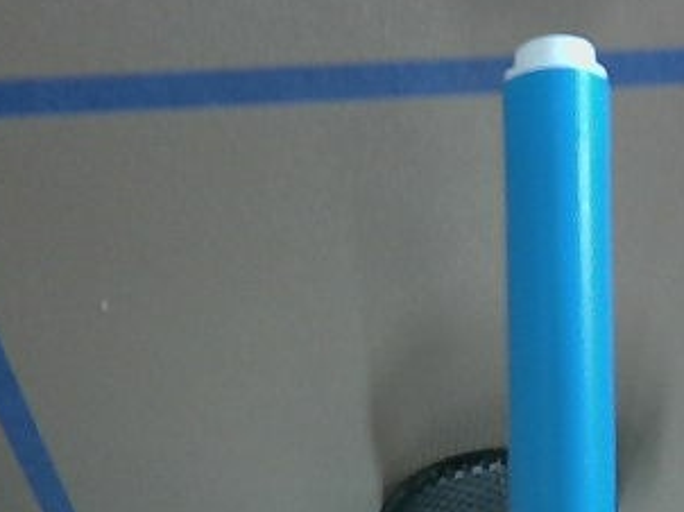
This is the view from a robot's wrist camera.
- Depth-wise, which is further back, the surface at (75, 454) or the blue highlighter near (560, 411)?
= surface at (75, 454)
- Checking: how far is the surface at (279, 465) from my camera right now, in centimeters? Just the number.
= 33.5
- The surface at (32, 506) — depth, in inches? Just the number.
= 13.6
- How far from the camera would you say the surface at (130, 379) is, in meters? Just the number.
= 0.311
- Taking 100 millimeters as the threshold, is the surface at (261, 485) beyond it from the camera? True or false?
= true
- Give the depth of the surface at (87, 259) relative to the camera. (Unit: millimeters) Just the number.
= 284
